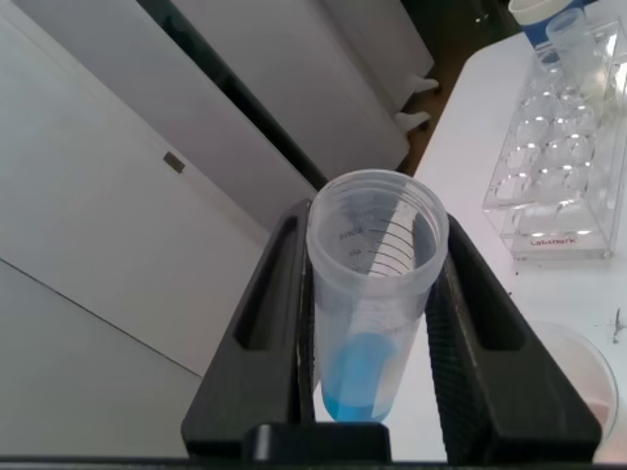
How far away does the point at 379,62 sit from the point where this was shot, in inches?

82.6 inches

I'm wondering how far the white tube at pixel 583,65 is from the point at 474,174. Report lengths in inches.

6.1 inches

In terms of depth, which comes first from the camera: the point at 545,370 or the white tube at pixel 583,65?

the point at 545,370

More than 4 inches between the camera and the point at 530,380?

no

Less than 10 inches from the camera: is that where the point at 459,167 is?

no

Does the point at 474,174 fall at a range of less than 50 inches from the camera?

yes

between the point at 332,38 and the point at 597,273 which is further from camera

the point at 332,38

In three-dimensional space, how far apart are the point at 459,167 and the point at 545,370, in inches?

19.1 inches

